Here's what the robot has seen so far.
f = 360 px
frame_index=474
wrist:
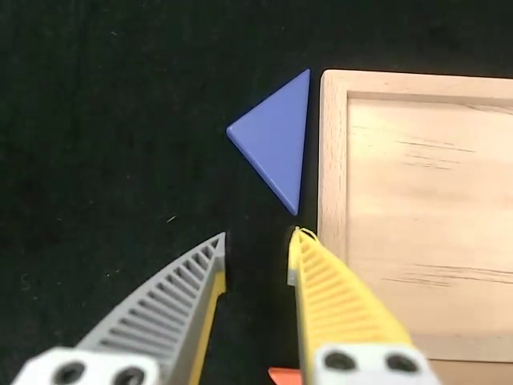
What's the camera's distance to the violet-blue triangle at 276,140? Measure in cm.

15.7 cm

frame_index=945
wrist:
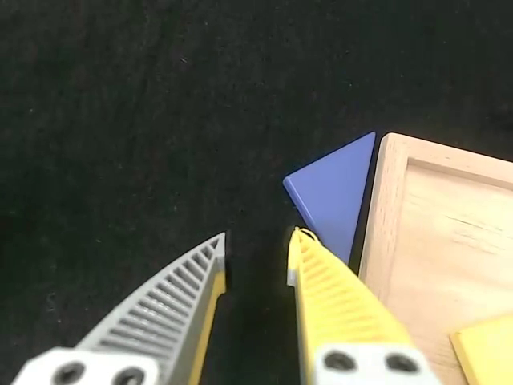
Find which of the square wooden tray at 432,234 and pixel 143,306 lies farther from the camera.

The square wooden tray at 432,234

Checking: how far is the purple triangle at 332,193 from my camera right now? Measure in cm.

15.4 cm

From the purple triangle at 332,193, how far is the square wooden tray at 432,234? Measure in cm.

4.9 cm

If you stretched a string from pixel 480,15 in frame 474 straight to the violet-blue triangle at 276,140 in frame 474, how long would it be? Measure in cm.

12.3 cm

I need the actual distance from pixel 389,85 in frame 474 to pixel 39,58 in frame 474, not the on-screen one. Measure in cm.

16.1 cm

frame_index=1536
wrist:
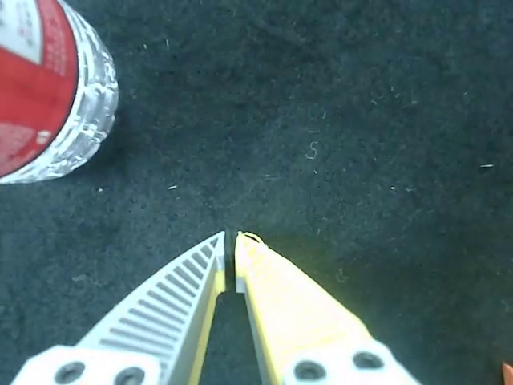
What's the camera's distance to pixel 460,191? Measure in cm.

13.3 cm

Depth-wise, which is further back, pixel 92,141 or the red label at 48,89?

Pixel 92,141

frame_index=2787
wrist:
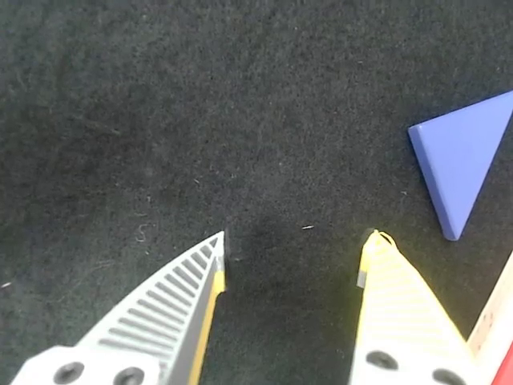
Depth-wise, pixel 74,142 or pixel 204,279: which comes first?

Pixel 204,279

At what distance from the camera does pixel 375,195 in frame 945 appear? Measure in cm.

16.1 cm

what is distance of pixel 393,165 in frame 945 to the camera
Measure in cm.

16.3 cm

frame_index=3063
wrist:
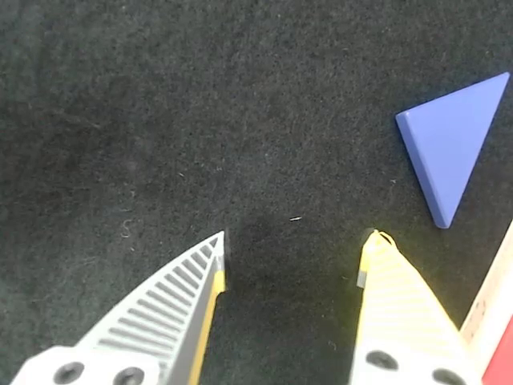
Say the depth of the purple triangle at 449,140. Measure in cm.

13.9 cm

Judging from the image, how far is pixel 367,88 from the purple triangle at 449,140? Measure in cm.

3.7 cm

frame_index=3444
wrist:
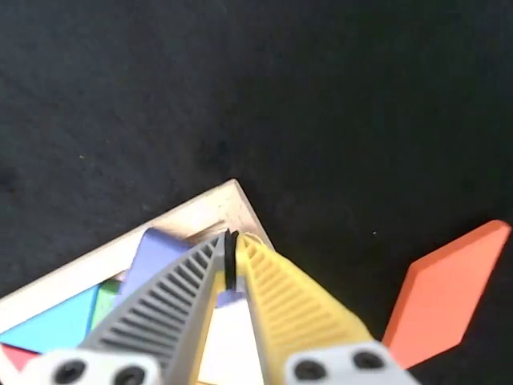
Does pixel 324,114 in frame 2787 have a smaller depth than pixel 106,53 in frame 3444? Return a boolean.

False

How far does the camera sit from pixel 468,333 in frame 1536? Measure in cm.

13.5 cm

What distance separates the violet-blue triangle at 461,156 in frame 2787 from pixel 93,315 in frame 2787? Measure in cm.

15.2 cm

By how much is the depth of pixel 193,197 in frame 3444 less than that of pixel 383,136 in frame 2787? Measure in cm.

2.2 cm

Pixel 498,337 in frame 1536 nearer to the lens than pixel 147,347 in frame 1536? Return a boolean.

False

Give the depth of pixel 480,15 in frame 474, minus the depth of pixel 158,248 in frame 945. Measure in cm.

3.0 cm

